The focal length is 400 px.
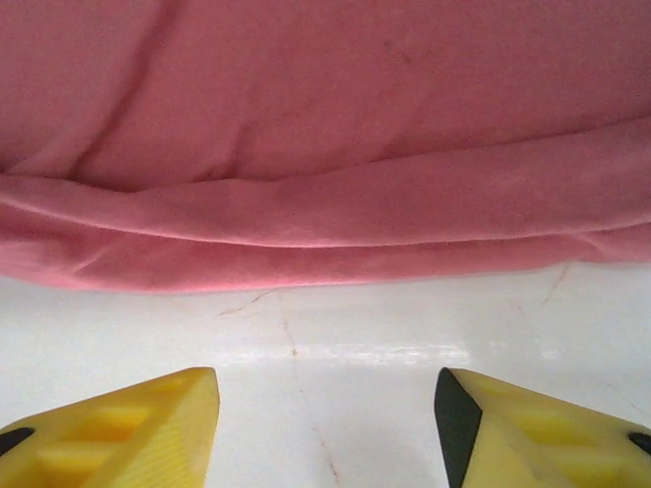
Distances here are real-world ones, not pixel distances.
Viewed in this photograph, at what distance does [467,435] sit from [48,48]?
0.237 m

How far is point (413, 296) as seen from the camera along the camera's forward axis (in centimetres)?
18.9

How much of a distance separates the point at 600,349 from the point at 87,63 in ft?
0.892

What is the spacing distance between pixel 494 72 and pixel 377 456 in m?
0.195

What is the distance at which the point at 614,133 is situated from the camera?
156mm

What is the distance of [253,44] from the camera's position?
6.84 inches

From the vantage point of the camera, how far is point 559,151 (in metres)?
0.162

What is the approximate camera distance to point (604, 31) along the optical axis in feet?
0.488

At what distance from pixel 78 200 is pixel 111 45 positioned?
0.261 ft

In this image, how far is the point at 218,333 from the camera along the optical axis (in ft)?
0.702

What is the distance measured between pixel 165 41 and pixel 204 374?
0.160 metres

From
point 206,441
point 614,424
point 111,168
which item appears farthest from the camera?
point 111,168

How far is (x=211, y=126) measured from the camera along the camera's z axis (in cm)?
18.6

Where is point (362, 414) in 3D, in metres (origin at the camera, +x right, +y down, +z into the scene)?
(0.020, 0.089, 0.210)

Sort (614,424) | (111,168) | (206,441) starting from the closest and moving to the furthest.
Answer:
(614,424)
(206,441)
(111,168)

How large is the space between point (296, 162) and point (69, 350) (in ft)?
0.594

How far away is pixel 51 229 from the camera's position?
0.217 metres

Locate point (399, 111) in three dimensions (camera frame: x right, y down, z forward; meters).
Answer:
(0.031, -0.056, 0.169)

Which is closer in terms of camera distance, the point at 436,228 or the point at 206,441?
the point at 206,441

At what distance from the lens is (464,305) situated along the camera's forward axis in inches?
7.29

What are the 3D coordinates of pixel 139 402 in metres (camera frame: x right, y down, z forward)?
(-0.034, 0.029, 0.072)

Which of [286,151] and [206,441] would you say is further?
[286,151]
